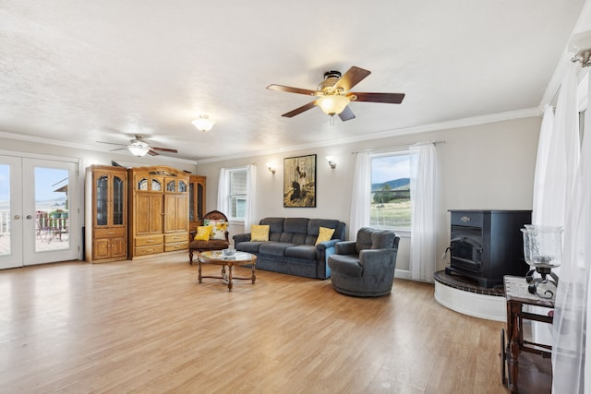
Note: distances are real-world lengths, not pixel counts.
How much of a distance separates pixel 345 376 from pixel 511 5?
2.80 m

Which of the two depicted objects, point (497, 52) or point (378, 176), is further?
point (378, 176)

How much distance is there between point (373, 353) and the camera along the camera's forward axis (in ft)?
7.97

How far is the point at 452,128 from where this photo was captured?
449 cm

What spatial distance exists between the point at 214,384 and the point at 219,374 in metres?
0.12

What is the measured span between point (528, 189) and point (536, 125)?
0.88 m

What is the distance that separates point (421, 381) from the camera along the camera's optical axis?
205 cm

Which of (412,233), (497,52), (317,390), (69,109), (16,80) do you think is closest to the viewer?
(317,390)

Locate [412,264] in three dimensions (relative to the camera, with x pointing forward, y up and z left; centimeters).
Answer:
(475, -113, -195)

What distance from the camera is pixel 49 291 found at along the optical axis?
405 centimetres

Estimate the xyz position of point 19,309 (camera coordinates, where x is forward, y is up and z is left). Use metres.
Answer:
(3.34, -1.33, 3.25)

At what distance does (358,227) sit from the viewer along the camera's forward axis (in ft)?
17.3

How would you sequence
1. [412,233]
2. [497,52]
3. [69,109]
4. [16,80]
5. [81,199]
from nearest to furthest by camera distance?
[497,52] < [16,80] < [69,109] < [412,233] < [81,199]

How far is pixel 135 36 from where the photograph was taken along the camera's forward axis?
220cm

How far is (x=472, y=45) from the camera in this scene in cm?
233

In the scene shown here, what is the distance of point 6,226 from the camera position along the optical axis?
211 inches

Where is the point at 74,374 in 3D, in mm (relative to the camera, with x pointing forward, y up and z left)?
(2105, -1316, 1641)

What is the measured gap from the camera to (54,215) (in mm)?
5977

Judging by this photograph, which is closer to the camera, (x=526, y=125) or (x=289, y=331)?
(x=289, y=331)

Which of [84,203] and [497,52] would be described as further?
[84,203]

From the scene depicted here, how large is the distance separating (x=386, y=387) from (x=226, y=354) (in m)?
1.29

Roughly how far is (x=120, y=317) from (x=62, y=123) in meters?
3.43

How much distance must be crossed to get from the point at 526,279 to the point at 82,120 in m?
5.80
